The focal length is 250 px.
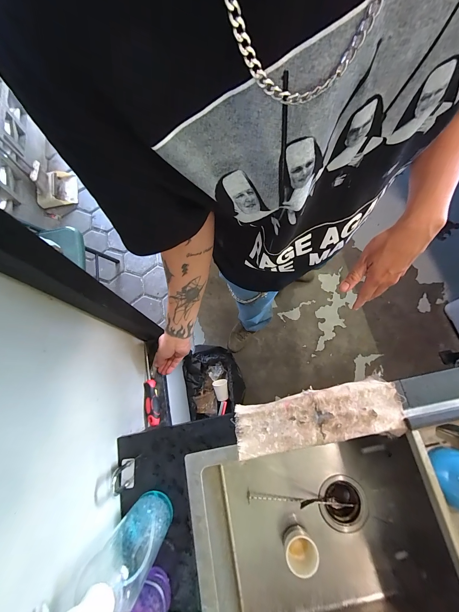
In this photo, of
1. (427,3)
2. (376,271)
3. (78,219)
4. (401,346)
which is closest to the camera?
(427,3)

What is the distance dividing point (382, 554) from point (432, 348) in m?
1.204

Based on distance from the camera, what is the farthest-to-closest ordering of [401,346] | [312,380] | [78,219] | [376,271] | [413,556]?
1. [78,219]
2. [401,346]
3. [312,380]
4. [413,556]
5. [376,271]

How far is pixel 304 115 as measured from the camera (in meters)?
0.166

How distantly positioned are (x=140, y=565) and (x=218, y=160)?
50.3 centimetres

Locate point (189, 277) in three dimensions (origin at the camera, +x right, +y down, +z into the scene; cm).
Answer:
(-7.2, -5.1, 45.1)

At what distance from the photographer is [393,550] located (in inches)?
22.49

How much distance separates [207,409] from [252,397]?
10.54 inches

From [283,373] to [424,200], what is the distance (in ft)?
3.691

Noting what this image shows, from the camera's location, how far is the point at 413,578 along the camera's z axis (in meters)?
0.524

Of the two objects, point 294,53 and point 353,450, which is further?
point 353,450

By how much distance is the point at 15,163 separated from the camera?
1.686 meters

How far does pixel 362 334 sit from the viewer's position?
4.651 feet

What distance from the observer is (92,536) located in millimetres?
334

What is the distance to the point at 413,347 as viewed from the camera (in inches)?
57.49

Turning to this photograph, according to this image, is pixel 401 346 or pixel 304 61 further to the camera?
pixel 401 346

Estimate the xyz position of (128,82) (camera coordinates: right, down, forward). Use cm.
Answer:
(-6.7, -14.9, 16.6)

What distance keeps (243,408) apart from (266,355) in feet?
3.124

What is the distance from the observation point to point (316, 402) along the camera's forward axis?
446 mm

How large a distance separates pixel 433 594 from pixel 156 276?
1.649 meters

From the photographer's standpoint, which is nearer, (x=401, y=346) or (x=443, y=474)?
(x=443, y=474)

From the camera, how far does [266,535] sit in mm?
561

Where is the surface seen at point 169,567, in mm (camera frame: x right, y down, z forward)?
(-91, 401, 380)
